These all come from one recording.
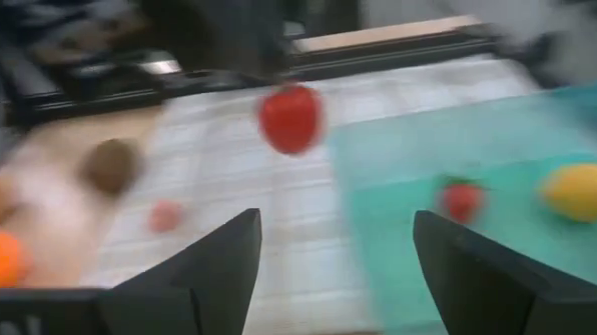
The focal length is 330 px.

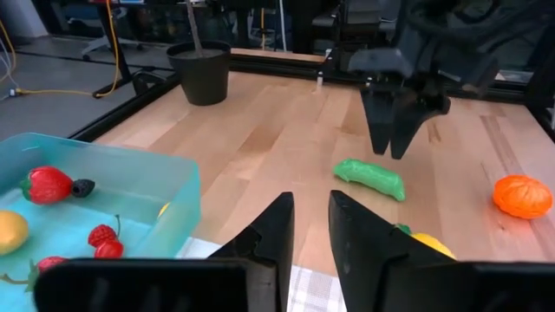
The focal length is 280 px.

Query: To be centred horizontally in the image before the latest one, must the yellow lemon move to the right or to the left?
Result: Left
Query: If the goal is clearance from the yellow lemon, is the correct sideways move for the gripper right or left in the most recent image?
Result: Right
